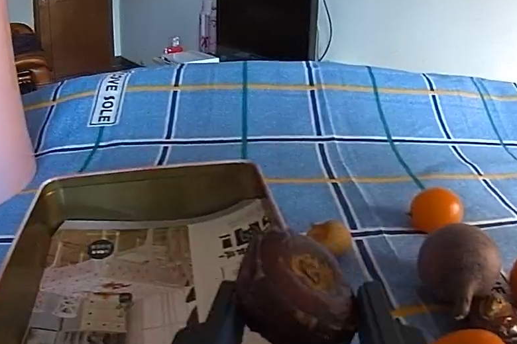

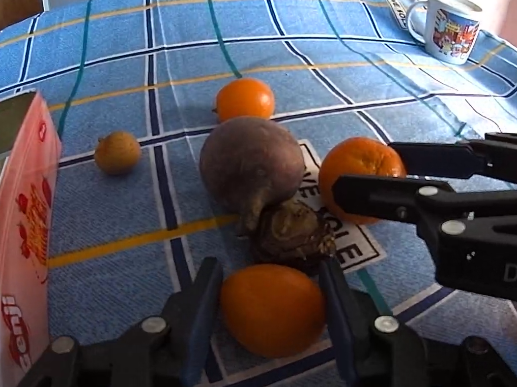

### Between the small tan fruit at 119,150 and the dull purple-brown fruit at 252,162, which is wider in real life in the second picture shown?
The dull purple-brown fruit

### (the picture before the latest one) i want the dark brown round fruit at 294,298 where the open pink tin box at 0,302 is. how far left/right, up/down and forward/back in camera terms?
13.9 cm left, then 2.5 cm down, then 4.6 cm forward

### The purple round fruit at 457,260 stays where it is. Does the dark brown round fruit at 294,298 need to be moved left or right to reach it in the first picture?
Right

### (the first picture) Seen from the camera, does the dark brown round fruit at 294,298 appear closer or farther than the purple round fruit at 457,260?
Closer

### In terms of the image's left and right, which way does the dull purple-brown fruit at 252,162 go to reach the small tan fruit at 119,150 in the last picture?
Left

